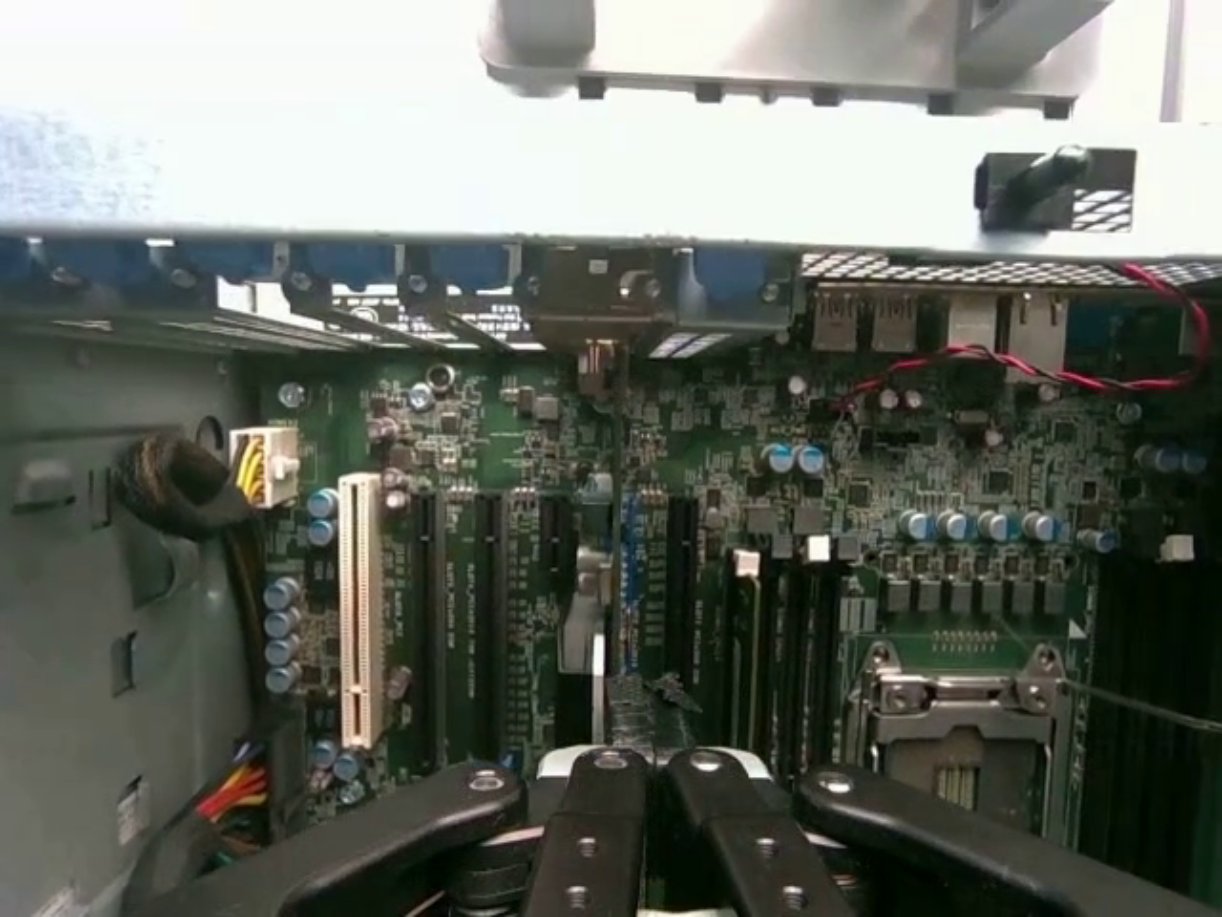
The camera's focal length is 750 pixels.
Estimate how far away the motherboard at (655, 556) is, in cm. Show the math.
Real span ≈ 27.3 cm
Endpoints: (268, 545), (1096, 570)
Apparent span = sqrt((1096 - 268)^2 + (570 - 545)^2) = 828 px
Depth = focal length * real span / apparent span = 750 * 27.3 / 828 = 24.7 cm
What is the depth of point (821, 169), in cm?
8.9
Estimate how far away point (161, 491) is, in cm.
17.9
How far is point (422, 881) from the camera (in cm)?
9.1
